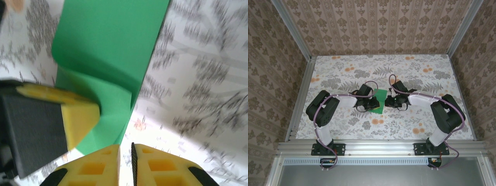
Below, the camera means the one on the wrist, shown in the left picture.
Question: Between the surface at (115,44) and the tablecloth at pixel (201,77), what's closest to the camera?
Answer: The tablecloth at pixel (201,77).

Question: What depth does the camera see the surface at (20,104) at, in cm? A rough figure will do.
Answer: 9 centimetres.

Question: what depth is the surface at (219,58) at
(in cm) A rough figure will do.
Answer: 8 centimetres.

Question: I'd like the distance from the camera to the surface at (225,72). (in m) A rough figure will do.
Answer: 0.08 metres.

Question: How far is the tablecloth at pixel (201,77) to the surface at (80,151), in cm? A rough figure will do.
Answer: 14 centimetres.

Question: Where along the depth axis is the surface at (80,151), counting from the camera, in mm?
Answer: 164 millimetres.

